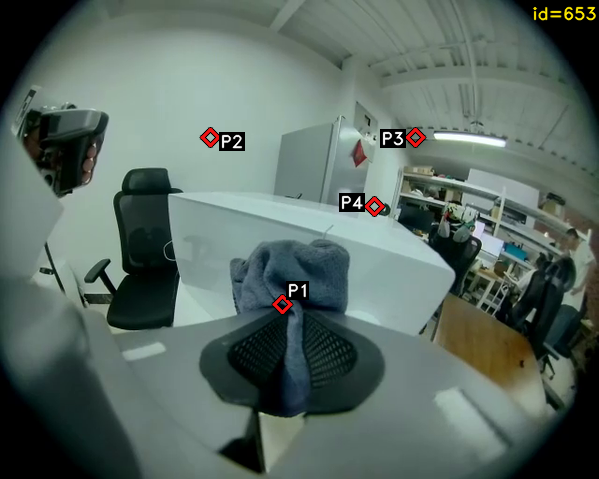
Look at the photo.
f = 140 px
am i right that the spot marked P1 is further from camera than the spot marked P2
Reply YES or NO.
NO

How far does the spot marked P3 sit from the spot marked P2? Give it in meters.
around 3.60 m

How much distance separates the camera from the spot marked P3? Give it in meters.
around 2.06 m

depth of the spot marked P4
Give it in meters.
around 1.88 m

